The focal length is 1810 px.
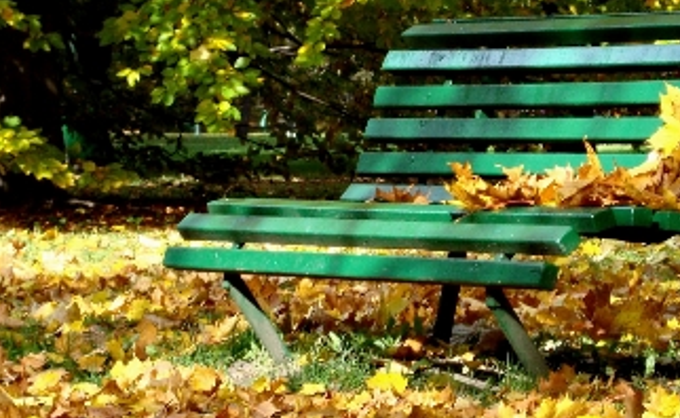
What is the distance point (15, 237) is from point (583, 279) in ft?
13.5

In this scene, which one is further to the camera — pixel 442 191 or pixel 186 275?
pixel 186 275

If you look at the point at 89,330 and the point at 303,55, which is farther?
the point at 303,55

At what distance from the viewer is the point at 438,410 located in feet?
13.9

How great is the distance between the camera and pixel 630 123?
5.27m

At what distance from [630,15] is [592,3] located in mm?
8540

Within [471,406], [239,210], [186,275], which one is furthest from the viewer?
[186,275]

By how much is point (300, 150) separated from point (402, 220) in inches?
372

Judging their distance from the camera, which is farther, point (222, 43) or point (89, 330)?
point (222, 43)

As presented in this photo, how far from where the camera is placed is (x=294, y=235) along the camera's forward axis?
16.7 feet

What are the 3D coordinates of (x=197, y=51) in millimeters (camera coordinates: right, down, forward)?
(-864, -954, 11106)

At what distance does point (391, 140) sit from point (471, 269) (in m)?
1.50

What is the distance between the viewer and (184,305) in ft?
21.7

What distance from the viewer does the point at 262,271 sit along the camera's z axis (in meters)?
5.03

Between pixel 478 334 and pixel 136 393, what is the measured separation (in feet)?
5.11

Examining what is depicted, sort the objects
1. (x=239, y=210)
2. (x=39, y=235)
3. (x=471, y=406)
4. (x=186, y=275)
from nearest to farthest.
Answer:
(x=471, y=406) → (x=239, y=210) → (x=186, y=275) → (x=39, y=235)

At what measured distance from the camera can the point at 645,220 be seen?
452 centimetres

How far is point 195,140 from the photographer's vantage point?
35022mm

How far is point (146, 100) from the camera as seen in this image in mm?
14560

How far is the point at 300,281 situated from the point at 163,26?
4361mm

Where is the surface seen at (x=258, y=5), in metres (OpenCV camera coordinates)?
(-0.54, -1.36, 12.20)

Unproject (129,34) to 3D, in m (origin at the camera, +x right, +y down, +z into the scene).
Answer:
(-1.30, -1.08, 11.37)

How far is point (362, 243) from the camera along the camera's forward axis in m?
4.92
